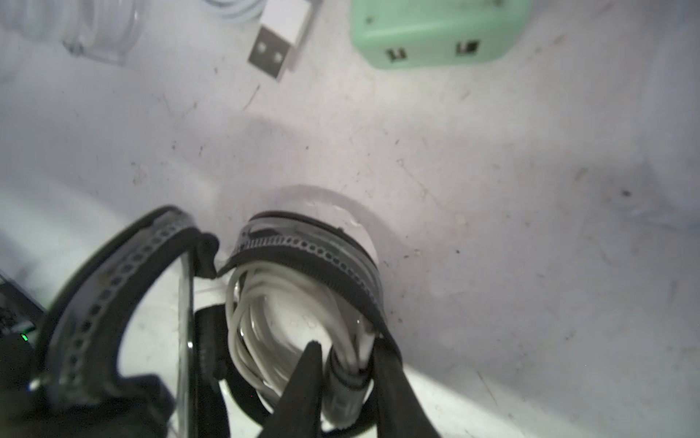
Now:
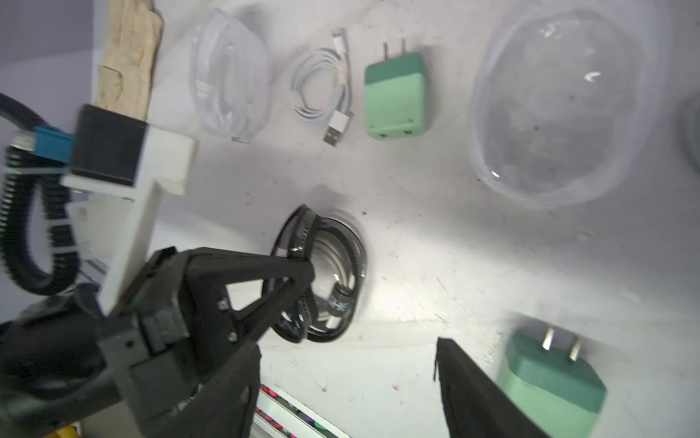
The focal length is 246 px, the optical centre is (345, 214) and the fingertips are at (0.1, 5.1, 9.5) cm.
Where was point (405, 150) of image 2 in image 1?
[449, 101]
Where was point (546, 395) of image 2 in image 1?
out of view
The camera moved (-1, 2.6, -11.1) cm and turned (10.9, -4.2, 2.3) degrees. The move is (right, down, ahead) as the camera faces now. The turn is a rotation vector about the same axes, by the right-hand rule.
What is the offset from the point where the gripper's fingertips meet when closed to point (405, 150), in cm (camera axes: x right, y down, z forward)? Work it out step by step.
Match in image 1: (449, 101)
Lens distortion: small
Corrected for the turn = (449, 101) rotated by (-10.9, 4.2, -2.3) degrees = (459, 147)
Shift in x = 459 - 405 = 54 px
Pixels from centre = 459 - 345 = 114 px
Depth = (focal length * move right - pixels from centre * move ahead) / shift = (246 * (-1) - 114 * (-11.1)) / 54 = (-246 - (-1265.4)) / 54 = 1019.4 / 54 = 18.9 cm
Right of the camera: about 4.7 cm
Down from the camera: about -4.5 cm
From the fingertips = (right, down, depth) - fingertips = (4.7, -4.5, 18.9) - (0.1, 5.1, 9.5) = (4.6, -9.6, 9.4) cm
Is that point where the fingertips would close? no
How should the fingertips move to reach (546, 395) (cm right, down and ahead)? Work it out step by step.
Match in image 1: out of view, so can't triangulate
Depth: about 13.8 cm
Right of the camera: about 11.3 cm
Down from the camera: about 9.5 cm
From the fingertips = (right, down, depth) - fingertips = (11.3, 9.5, 13.8) - (0.1, 5.1, 9.5) = (11.2, 4.4, 4.3) cm
Is that point where the fingertips would close? no
